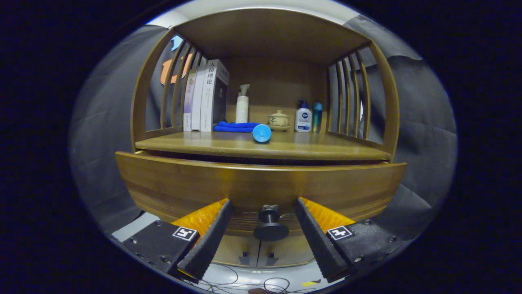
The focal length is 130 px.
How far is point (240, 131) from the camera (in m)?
0.372
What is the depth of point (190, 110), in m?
0.351
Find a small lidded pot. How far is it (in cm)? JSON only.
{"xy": [279, 119], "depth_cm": 44.3}
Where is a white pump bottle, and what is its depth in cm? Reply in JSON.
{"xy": [242, 104], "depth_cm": 45.1}
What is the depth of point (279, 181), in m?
0.140
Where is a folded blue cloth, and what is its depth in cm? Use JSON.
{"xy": [234, 127], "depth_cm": 37.9}
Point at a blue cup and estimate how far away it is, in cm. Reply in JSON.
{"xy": [262, 133], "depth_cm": 21.8}
